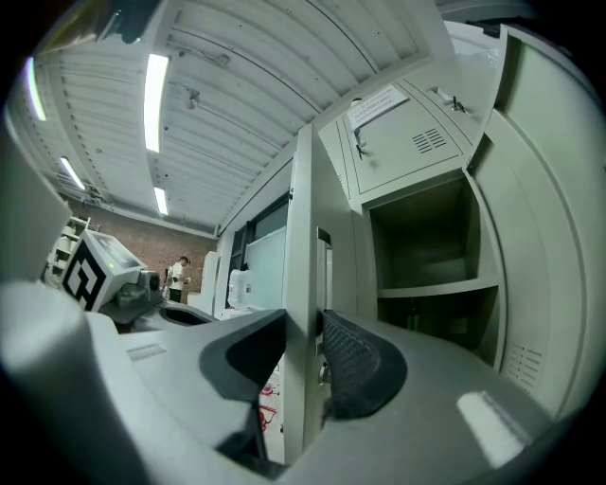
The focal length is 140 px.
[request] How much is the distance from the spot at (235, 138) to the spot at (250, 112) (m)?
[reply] about 0.45 m
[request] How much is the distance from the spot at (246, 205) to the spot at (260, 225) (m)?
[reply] about 0.53 m
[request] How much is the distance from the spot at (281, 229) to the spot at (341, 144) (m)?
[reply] about 1.75 m
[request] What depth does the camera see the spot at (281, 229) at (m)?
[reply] about 2.12 m
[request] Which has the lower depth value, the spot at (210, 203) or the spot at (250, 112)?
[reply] the spot at (250, 112)
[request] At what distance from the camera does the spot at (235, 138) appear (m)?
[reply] about 1.52 m
